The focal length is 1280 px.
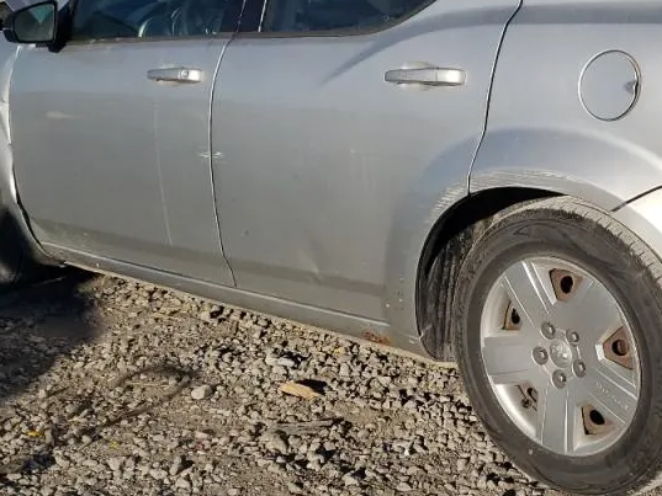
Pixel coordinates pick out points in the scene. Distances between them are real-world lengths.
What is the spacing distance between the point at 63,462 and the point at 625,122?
199 centimetres

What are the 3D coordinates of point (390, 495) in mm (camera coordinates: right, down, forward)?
(167, 675, 3568)

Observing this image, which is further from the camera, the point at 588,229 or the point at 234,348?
the point at 234,348

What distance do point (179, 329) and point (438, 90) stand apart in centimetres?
198

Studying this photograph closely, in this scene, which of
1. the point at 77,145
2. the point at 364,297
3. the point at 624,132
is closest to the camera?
the point at 624,132

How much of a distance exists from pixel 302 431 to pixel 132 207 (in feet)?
3.33

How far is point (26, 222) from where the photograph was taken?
5.10m

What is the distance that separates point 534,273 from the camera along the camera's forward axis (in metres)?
3.24

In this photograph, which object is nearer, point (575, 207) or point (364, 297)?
point (575, 207)

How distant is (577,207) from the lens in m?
3.11

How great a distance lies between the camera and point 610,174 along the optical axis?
2.98 metres

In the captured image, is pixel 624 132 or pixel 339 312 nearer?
pixel 624 132

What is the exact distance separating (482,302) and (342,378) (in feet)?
3.89

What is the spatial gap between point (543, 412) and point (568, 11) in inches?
41.1

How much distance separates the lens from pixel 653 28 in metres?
2.98

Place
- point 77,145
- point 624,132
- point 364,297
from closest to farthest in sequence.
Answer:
point 624,132 → point 364,297 → point 77,145

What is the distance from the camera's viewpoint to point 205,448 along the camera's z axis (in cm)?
398

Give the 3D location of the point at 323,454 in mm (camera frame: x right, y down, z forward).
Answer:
(-15, 608, 3865)

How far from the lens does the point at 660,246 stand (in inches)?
115

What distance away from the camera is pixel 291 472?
3769mm

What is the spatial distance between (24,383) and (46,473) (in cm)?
76

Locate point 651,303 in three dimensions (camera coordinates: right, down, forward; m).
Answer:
(0.76, 0.13, 2.97)

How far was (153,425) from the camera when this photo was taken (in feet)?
13.7
